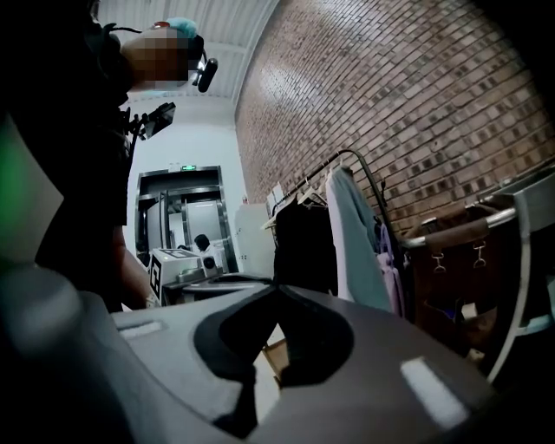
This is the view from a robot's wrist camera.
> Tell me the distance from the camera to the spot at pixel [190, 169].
It's roughly 101.8 in from the lens.
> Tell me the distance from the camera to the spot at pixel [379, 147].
It's roughly 23.4 in from the lens.
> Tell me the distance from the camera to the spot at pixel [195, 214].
It's roughly 101.3 in from the lens.
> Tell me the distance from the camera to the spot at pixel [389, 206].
It's roughly 24.0 in from the lens.
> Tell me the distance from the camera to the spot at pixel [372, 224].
It's roughly 19.7 in from the lens.
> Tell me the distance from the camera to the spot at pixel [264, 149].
It's roughly 73.8 in from the lens.
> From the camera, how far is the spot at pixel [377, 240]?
Close to 18.6 in.
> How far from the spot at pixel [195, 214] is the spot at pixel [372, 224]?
The distance is about 119.5 in.
